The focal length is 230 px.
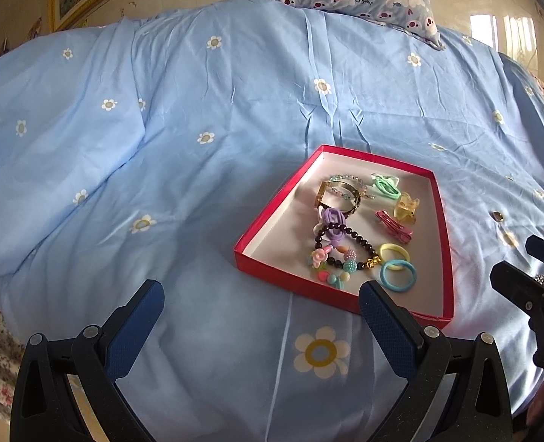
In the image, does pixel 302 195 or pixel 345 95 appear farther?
pixel 345 95

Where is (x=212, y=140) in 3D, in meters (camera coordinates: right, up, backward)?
(-0.147, 0.202, -0.545)

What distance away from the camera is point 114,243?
0.304 meters

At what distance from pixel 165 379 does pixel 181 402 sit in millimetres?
27

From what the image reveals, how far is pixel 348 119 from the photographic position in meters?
0.519

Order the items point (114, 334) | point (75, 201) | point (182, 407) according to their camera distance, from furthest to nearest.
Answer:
1. point (75, 201)
2. point (182, 407)
3. point (114, 334)

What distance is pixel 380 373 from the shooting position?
0.453 feet

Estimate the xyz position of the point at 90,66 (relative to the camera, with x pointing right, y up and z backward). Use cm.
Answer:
(-58.0, 50.0, -44.7)

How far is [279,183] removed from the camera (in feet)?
1.195

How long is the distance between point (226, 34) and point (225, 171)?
42.7cm

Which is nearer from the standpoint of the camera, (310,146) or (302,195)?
(302,195)

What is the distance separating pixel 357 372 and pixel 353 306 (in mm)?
57

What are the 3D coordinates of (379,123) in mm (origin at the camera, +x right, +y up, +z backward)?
(273, 242, -505)

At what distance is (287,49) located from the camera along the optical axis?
0.479 m

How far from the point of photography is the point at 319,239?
244mm

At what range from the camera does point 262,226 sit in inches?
10.01

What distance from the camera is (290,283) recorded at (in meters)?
0.200

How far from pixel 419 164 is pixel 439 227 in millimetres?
188

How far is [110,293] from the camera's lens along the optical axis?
23.3 centimetres

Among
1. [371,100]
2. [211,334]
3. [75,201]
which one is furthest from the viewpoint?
[371,100]

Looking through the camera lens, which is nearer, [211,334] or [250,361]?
[250,361]

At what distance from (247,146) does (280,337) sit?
1.413 ft

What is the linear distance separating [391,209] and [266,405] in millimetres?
276
